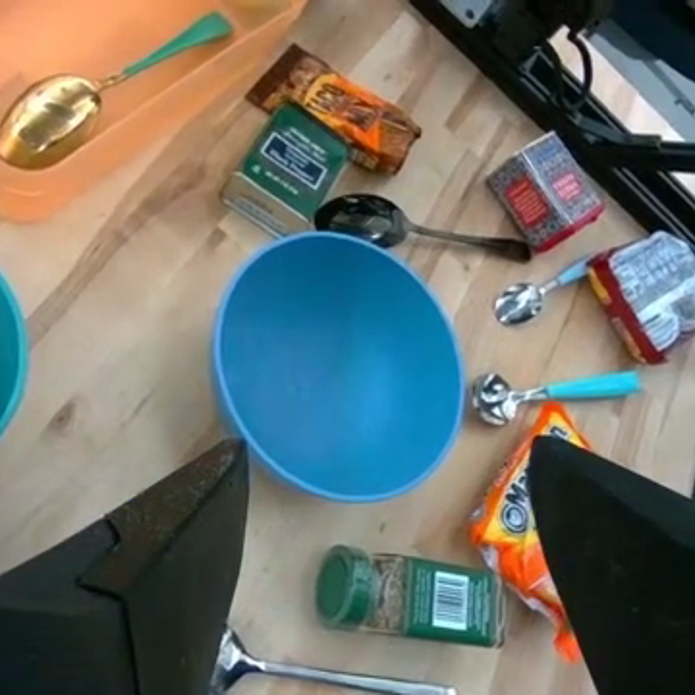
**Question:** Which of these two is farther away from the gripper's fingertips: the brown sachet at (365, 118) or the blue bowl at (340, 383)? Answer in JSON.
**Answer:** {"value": "brown sachet"}

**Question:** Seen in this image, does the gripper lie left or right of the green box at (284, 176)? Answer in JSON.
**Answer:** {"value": "right"}

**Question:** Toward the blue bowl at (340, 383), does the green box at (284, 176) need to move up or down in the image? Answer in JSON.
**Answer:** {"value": "down"}

